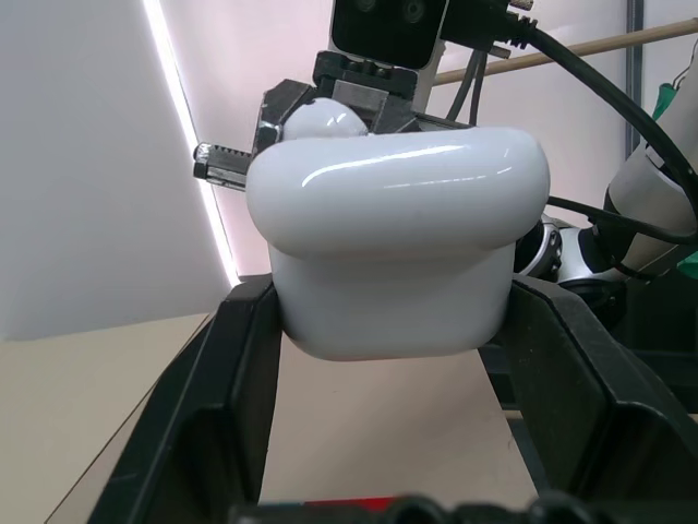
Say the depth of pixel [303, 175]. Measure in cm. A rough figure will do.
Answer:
7
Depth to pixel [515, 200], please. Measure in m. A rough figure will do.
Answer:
0.07
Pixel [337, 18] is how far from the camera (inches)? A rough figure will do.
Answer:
6
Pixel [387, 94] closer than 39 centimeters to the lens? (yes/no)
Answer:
yes
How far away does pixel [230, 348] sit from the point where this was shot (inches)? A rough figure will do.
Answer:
3
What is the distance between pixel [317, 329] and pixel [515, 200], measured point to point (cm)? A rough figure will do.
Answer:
5
